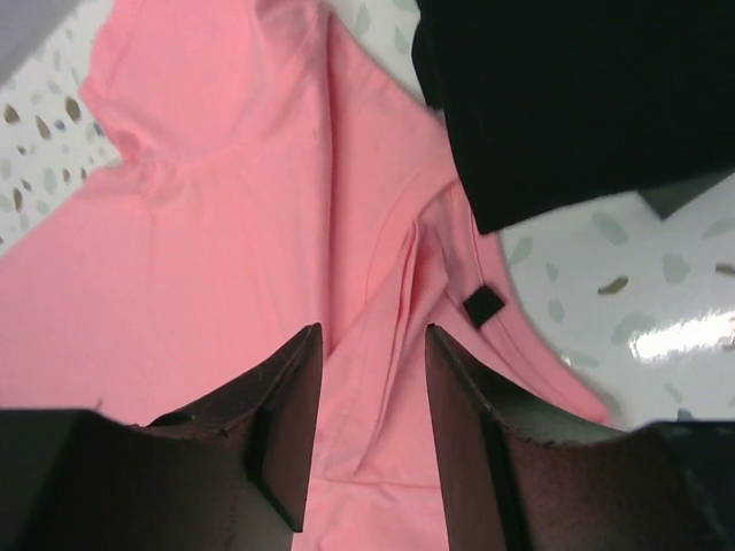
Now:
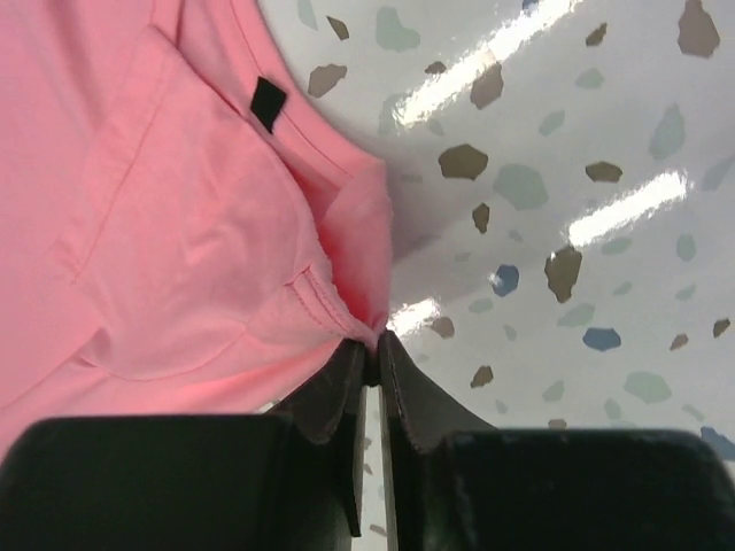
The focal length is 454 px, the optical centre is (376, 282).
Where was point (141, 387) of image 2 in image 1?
out of view
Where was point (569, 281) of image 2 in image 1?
out of view
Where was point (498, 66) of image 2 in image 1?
out of view
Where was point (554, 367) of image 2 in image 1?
out of view
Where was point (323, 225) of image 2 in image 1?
out of view
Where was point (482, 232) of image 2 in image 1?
out of view
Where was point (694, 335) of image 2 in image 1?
out of view
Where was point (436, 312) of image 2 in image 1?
out of view
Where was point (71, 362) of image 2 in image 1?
out of view
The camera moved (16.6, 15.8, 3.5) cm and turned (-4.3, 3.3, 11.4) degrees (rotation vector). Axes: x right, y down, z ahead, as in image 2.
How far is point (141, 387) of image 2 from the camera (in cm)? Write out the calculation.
In image 1: out of view, so can't triangulate
Depth ≈ 29.1 cm
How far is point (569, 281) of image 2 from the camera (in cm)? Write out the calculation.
In image 1: out of view, so can't triangulate
Depth ≈ 20.3 cm
